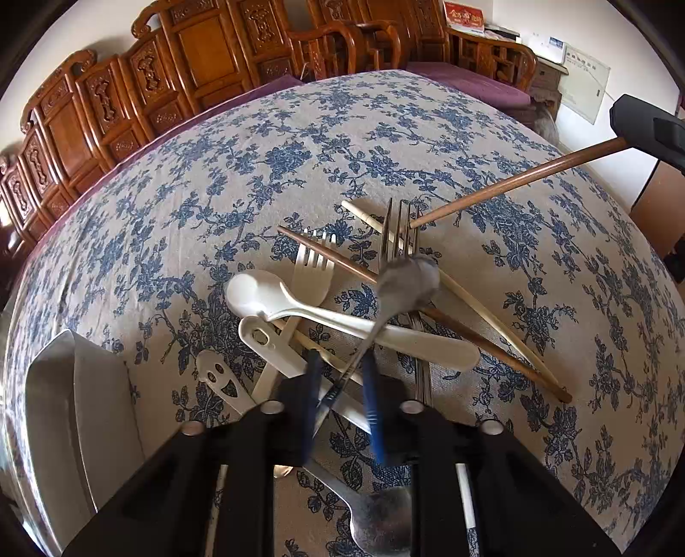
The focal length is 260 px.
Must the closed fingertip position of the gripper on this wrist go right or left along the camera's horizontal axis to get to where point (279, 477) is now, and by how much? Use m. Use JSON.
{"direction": "left", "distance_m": 0.032}

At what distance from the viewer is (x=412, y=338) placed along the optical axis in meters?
0.122

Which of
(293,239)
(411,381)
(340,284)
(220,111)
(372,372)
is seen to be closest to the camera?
(372,372)

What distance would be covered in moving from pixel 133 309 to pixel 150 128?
1.046m

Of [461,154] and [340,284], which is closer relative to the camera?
[340,284]

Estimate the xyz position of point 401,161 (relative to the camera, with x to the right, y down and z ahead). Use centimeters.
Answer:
(5.6, -12.2, 22.1)

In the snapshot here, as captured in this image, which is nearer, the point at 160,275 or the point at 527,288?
the point at 527,288

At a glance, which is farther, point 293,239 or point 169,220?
point 169,220

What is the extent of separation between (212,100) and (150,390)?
109.9 cm

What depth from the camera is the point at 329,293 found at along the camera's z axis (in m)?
0.158

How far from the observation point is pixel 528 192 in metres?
0.191

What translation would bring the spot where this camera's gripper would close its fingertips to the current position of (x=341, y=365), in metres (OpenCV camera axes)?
(0.000, 0.004, 0.004)

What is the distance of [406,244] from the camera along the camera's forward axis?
6.72 inches

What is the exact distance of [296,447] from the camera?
0.062 m

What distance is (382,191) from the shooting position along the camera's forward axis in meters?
0.200

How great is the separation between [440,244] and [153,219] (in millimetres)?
282

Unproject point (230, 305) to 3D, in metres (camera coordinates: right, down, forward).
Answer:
(-0.065, 0.008, 0.145)

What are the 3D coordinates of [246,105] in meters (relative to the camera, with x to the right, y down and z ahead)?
(-0.174, -0.340, 0.370)

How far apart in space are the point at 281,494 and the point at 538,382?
15.4 cm

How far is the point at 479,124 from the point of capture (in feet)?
0.866

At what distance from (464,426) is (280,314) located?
0.102 meters

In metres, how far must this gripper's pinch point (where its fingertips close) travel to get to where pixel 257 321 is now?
0.048

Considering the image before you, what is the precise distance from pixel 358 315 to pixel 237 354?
0.075 m

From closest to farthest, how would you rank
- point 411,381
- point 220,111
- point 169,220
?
point 411,381 → point 169,220 → point 220,111

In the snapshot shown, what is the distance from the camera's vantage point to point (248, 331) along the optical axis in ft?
0.416

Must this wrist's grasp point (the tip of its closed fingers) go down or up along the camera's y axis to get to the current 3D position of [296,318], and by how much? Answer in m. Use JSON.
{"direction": "up", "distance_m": 0.020}

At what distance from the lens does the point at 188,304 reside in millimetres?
166
